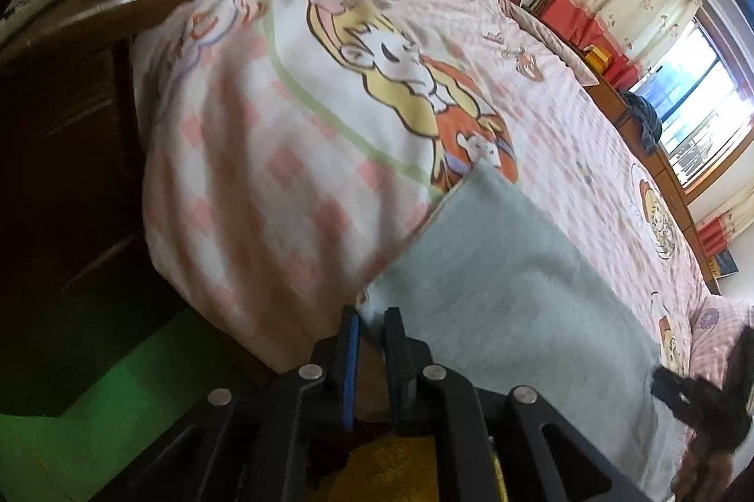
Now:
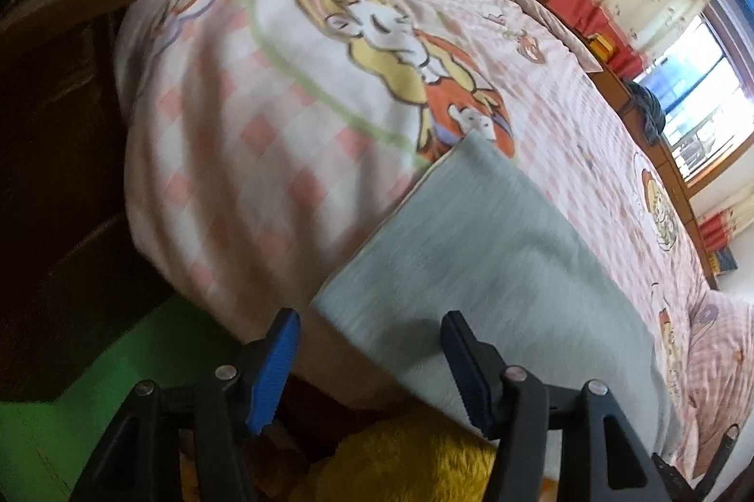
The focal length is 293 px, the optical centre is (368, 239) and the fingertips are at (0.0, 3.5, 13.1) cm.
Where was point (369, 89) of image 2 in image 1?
[385, 121]
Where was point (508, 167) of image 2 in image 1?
[513, 194]
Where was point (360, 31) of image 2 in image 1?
[373, 62]
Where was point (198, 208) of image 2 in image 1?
[221, 234]
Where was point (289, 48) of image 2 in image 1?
[308, 79]
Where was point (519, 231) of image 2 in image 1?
[524, 253]
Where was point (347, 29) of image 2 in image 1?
[360, 60]
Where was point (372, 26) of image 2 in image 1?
[383, 55]
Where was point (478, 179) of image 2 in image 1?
[487, 207]
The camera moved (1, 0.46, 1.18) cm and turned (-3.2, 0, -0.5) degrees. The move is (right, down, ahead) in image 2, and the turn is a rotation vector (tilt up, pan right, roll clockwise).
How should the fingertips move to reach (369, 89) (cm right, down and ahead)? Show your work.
Same point in image 1: (385, 121)
Lens distortion: small
With the camera's turn undone = (385, 121) rotated by (3.2, 0, 0.5) degrees = (387, 102)
Disparity in x = 387 - 369 = 18 px
Pixels from centre = 387 - 368 = 19 px
Depth = (focal length · move right - pixels from centre · move ahead) / disparity = (293 · 1 - 19 · 1.18) / 18 = (293 - 22.42) / 18 = 270.58 / 18 = 15.0 cm
Right of the camera ≈ 0.1 cm
Down from the camera ≈ -8.4 cm
From the fingertips = (right, down, depth) - fingertips = (0.1, -8.4, 15.0) - (0.0, 3.5, 13.1) = (0.1, -11.9, 1.9) cm
Between the fingers? no
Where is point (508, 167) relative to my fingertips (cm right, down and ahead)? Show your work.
Same point in image 1: (513, 194)
Lens distortion: too large to triangulate
Estimated depth ≈ 15.2 cm
Right of the camera ≈ 8.1 cm
Down from the camera ≈ -4.1 cm
From the fingertips = (right, down, depth) - fingertips = (8.1, -4.1, 15.2) - (0.0, 3.5, 13.1) = (8.1, -7.6, 2.1) cm
Between the fingers? no
